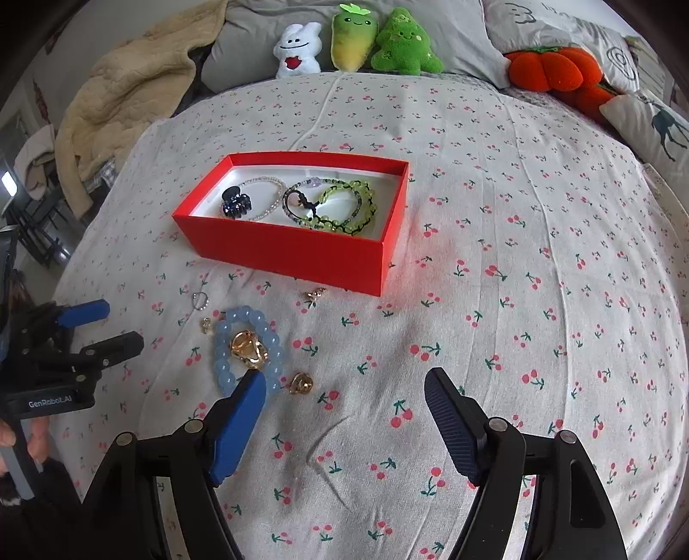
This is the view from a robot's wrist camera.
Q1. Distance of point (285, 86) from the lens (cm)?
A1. 35.8

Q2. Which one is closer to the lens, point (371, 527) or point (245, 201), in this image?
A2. point (371, 527)

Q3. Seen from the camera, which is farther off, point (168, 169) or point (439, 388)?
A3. point (168, 169)

